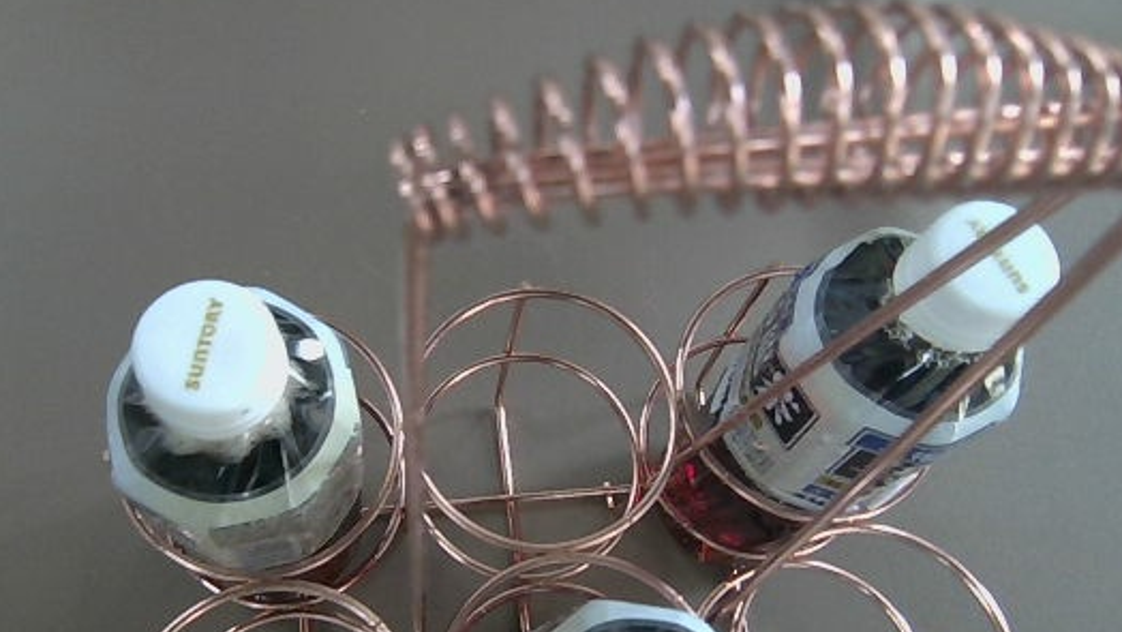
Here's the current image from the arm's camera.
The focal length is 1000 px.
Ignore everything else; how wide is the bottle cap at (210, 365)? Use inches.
Around 1.2in across.

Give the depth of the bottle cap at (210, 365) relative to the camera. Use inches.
I'd say 8.0in.

